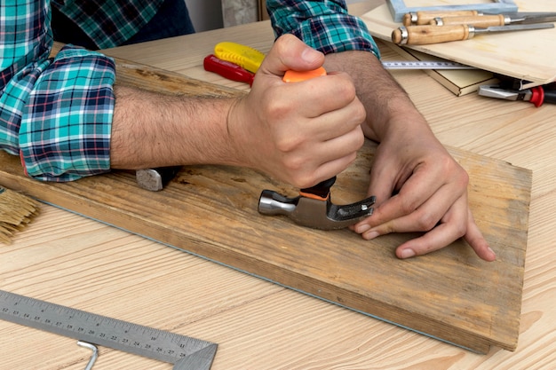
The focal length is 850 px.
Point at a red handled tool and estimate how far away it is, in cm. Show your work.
Pixel: (227, 69)
Edge pixels: (203, 60), (253, 79)
Size in pixels = sqrt((253 - 203)^2 + (79 - 60)^2) = 53 px
Actual size: about 8.1 cm
Depth = focal length * actual size / size in pixels = 850 * 8.1 / 53 = 129.9 cm
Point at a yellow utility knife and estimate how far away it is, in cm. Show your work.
Pixel: (239, 55)
Edge pixels: (214, 47), (261, 62)
Size in pixels = sqrt((261 - 214)^2 + (62 - 47)^2) = 49 px
Actual size: about 7.6 cm
Depth = focal length * actual size / size in pixels = 850 * 7.6 / 49 = 131.8 cm
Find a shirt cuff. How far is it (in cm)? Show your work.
Pixel: (69, 117)
Edge pixels: (51, 179), (87, 51)
Size in pixels = sqrt((87 - 51)^2 + (179 - 51)^2) = 133 px
Actual size: about 16.2 cm
Depth = focal length * actual size / size in pixels = 850 * 16.2 / 133 = 103.5 cm
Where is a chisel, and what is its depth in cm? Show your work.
Pixel: (452, 32)
Edge pixels: (392, 37), (553, 25)
Size in pixels = sqrt((553 - 392)^2 + (37 - 25)^2) = 161 px
Actual size: about 24.8 cm
Depth = focal length * actual size / size in pixels = 850 * 24.8 / 161 = 130.9 cm
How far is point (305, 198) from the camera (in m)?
1.004
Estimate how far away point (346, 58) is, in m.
1.216
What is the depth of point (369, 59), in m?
1.218
